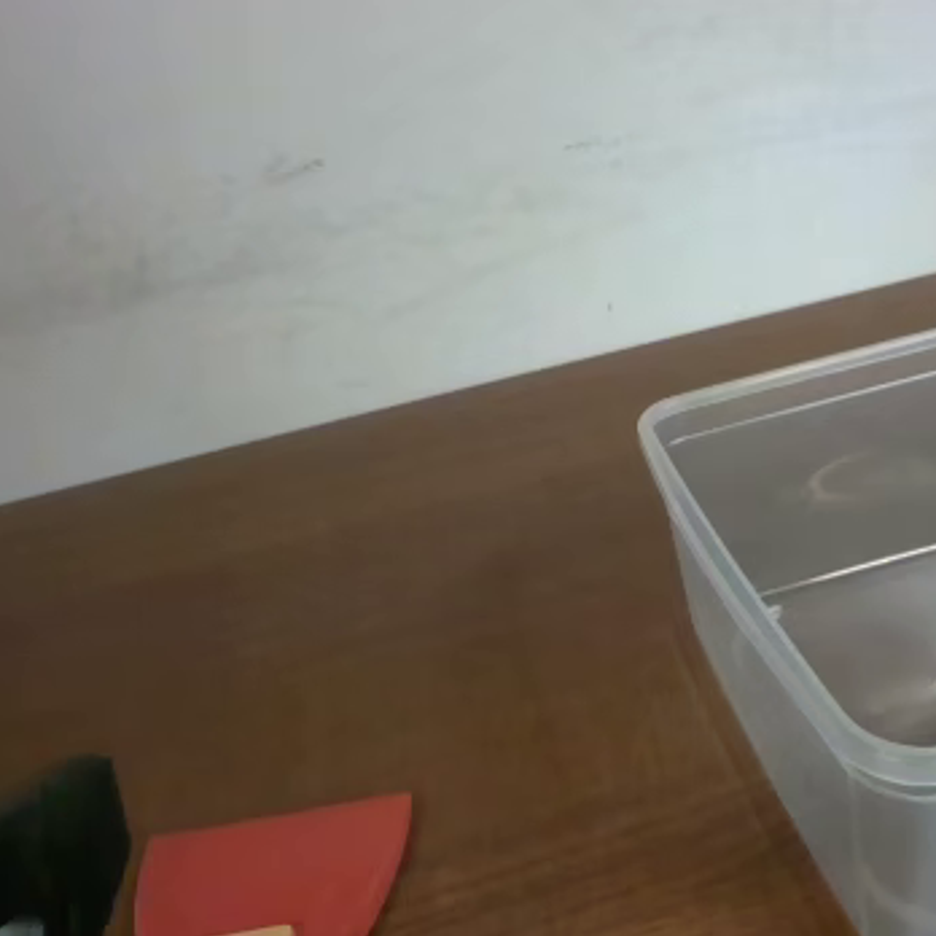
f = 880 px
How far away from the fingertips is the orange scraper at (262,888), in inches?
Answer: 9.2 inches
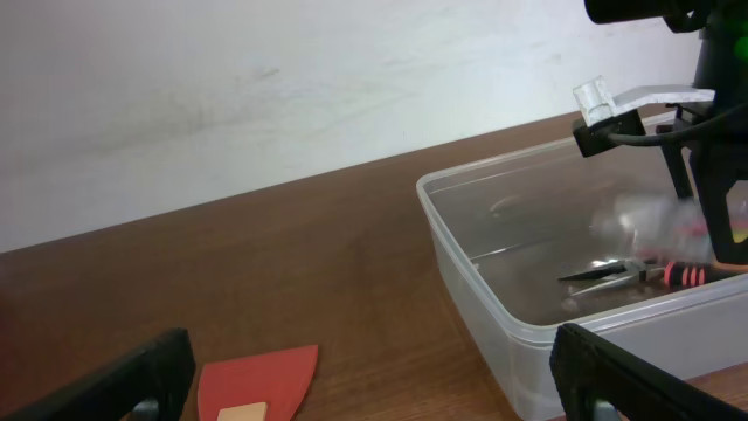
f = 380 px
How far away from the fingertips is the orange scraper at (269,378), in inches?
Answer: 9.1 inches
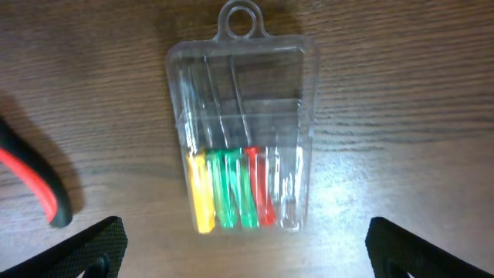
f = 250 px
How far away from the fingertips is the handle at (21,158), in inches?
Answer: 5.6 inches
